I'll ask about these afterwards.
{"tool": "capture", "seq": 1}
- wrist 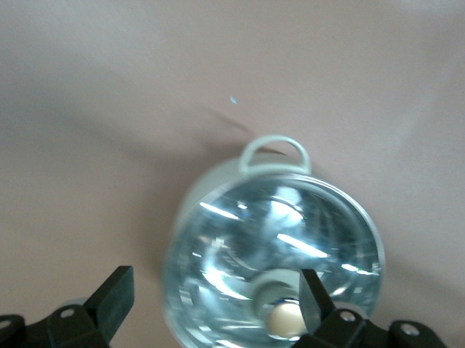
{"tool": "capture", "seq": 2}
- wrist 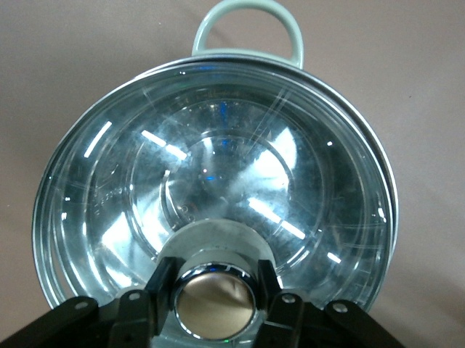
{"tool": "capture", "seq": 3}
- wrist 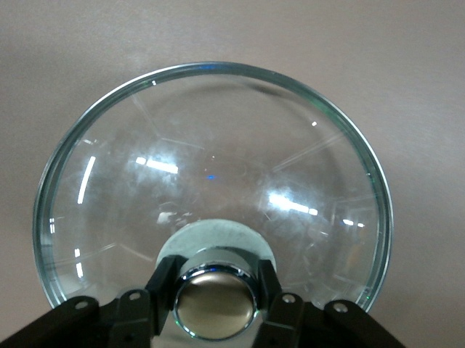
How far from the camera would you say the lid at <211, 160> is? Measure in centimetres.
21.5
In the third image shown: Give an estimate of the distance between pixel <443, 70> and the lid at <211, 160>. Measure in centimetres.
18.2
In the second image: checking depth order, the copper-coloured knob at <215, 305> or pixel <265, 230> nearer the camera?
copper-coloured knob at <215, 305>
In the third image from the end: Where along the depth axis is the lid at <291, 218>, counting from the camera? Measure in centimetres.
38.9
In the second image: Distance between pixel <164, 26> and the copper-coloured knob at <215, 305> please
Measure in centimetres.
26.6
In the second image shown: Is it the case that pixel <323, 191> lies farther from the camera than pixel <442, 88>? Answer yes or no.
No.
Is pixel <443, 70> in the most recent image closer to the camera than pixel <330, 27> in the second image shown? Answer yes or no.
Yes.
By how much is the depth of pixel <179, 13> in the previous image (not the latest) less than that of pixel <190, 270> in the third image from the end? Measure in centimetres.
4.3
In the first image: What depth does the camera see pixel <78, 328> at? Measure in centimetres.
9.3
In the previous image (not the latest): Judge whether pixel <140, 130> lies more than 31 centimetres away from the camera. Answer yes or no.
No.
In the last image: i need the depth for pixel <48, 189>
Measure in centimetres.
18.1
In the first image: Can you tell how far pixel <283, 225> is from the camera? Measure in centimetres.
39.1
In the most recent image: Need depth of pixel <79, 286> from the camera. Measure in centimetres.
24.1
